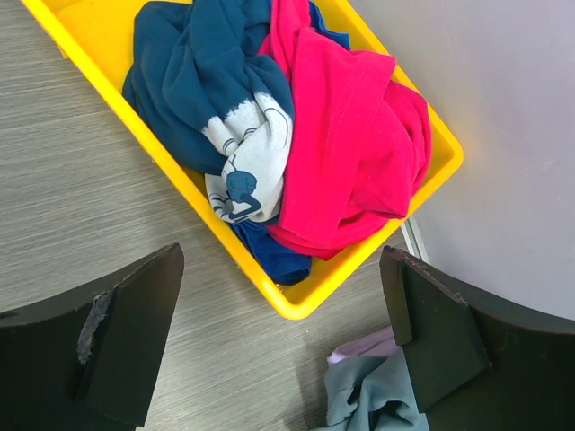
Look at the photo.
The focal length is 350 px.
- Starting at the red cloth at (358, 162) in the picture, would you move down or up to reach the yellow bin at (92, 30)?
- Up
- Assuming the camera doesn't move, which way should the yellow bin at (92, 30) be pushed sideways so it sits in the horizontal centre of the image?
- Right
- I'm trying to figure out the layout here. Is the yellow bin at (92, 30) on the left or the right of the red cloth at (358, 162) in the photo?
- Left
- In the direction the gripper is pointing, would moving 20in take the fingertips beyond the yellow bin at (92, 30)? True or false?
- True
